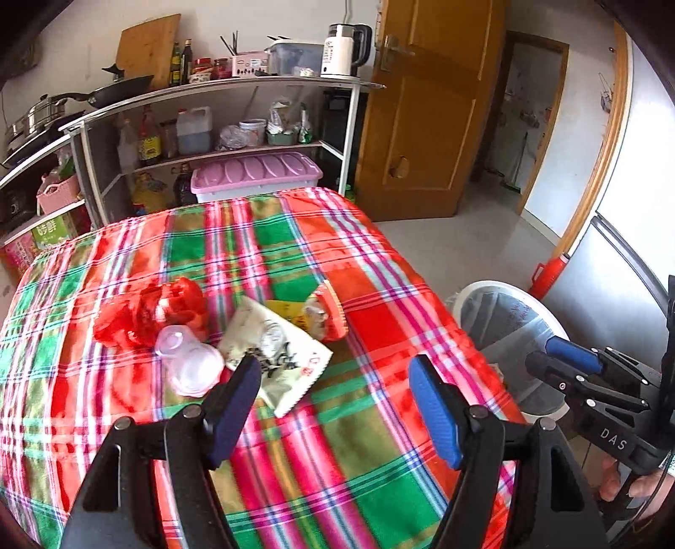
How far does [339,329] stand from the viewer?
0.184 meters

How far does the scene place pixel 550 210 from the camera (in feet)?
5.425

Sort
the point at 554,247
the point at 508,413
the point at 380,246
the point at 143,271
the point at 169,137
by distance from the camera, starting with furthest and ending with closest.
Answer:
the point at 554,247 > the point at 169,137 > the point at 380,246 > the point at 143,271 > the point at 508,413

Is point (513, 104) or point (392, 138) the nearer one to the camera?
point (392, 138)

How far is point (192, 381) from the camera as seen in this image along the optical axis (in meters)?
0.158

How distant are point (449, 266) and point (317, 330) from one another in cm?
114.8

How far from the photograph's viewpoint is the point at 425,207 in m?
1.407

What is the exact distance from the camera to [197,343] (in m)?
0.153

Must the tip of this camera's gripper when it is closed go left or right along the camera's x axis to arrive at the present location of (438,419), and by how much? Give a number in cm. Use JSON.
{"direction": "right", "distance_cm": 3.7}

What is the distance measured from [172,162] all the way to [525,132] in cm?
381.6

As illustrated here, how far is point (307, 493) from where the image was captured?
0.400 ft

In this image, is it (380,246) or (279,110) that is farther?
(279,110)

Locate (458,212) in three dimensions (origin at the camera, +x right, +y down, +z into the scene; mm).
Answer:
(903, -567, 1666)

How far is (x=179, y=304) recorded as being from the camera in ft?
0.508

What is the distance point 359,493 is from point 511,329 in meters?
0.402

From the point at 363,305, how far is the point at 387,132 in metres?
1.082

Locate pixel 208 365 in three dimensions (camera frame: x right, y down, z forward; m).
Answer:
(-0.091, 0.055, 0.169)

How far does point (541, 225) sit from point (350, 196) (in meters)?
1.962

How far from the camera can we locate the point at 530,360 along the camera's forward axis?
0.141 meters

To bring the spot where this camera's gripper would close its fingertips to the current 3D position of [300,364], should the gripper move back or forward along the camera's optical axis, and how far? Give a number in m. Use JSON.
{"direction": "forward", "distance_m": 0.040}

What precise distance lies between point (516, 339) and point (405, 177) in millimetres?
1072

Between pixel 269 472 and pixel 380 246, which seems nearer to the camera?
pixel 269 472

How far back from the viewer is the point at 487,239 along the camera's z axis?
1455 millimetres

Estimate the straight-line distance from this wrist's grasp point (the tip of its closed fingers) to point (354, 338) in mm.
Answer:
77

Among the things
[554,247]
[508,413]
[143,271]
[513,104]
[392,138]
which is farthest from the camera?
[513,104]

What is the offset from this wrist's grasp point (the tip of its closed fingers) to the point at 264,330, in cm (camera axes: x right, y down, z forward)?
(-4.9, -0.6, 5.0)

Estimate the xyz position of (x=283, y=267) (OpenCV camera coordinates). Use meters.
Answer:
(-0.051, -0.024, 0.260)
